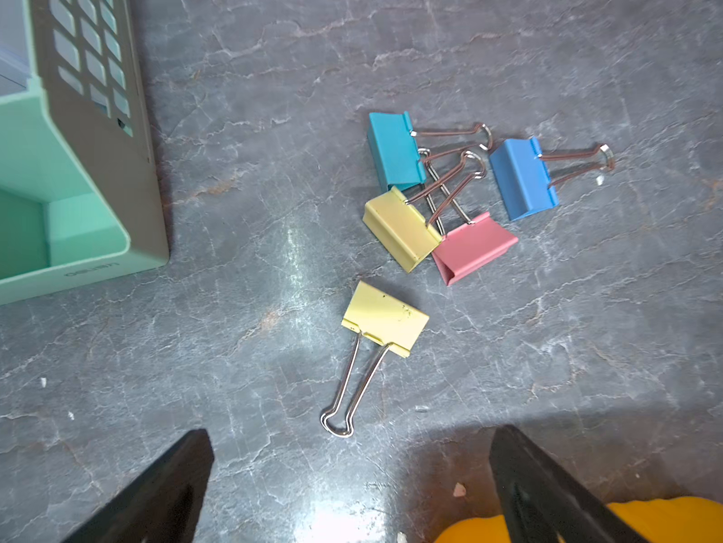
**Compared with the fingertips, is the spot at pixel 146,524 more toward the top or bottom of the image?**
bottom

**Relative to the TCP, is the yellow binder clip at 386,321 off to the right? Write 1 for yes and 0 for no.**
1

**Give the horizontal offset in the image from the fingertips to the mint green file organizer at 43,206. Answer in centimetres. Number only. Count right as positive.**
-22.2

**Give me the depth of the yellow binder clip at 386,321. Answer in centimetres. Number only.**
20.4

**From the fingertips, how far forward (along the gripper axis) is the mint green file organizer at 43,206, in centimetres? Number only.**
15.1

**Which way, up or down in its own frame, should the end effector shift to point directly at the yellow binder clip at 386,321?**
down

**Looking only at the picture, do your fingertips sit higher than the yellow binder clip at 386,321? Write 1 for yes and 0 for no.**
0

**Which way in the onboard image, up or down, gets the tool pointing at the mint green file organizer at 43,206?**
up

